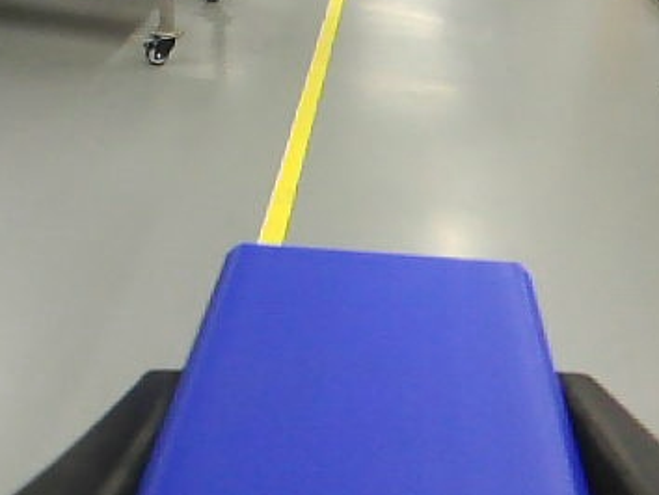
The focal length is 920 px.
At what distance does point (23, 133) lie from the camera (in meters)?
2.412

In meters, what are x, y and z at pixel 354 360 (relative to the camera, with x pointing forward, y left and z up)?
(0.129, -0.004, -0.016)

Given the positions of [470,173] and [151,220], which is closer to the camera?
[151,220]

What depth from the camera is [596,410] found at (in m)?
0.116

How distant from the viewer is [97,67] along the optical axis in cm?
282.4

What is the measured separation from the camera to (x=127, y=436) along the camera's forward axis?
4.31 inches

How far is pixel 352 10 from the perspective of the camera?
3.549 meters

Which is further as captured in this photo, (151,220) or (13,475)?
(151,220)

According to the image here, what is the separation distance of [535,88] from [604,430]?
3.029 metres

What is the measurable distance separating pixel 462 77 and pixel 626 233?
1.007m

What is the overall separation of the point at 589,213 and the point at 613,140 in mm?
493

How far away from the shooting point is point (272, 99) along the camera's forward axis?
2.738 metres

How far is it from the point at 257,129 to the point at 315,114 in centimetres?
20.6

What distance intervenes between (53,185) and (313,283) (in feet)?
7.089

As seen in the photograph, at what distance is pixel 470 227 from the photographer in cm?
219.0

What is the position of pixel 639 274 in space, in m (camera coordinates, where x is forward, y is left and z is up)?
(2.075, -0.704, -0.062)

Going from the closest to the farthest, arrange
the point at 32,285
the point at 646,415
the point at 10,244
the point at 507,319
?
the point at 507,319 < the point at 646,415 < the point at 32,285 < the point at 10,244

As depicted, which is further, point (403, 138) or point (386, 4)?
point (386, 4)

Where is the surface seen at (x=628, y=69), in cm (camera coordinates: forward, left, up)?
(323.2, -106.5, 63.4)

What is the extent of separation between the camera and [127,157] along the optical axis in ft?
7.709

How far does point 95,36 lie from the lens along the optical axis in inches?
120.19

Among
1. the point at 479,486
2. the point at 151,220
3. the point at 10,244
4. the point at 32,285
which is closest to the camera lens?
the point at 479,486

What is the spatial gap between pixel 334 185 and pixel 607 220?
0.691 meters
